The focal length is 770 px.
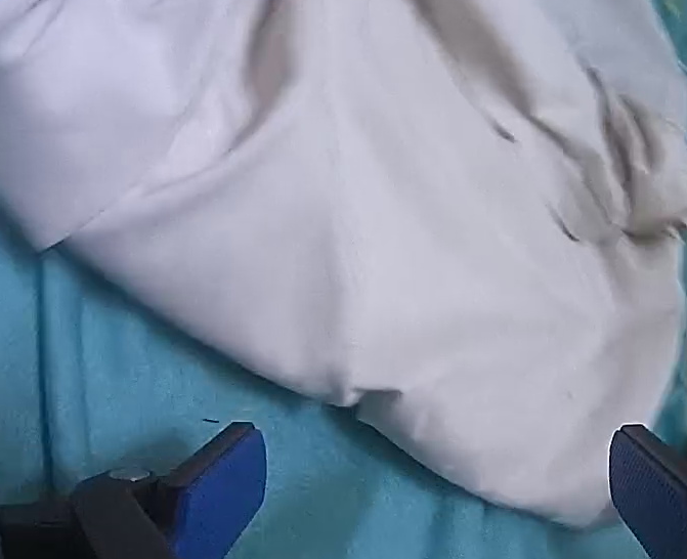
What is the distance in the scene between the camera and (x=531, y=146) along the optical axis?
1.029 feet

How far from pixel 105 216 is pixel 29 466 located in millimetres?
61

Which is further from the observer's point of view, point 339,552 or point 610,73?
point 610,73

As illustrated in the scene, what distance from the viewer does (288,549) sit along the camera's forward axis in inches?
8.39

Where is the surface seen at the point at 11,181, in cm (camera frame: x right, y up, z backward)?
(-7.5, 2.1, -16.0)

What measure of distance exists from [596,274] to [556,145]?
64 millimetres

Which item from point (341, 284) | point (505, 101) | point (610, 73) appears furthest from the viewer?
point (610, 73)

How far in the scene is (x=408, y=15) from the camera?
10.83 inches

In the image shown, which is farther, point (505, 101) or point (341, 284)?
point (505, 101)

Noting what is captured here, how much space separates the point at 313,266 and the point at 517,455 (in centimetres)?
11.9

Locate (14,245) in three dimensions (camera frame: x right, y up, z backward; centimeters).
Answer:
(-8.1, 0.8, -17.6)

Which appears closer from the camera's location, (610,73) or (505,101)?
(505,101)

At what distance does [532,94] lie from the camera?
310mm

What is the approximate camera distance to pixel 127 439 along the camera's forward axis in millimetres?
181

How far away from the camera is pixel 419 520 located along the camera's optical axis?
0.253 m

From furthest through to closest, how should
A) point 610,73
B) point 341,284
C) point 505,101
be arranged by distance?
point 610,73, point 505,101, point 341,284

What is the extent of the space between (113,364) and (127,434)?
0.017m

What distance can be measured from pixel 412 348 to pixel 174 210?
3.67 inches

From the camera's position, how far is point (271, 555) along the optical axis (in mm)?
208

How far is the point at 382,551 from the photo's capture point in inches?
9.38

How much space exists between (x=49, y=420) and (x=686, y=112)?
1.277ft

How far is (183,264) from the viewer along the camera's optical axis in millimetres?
181

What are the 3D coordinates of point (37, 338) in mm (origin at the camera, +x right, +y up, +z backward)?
(-75, -14, -175)
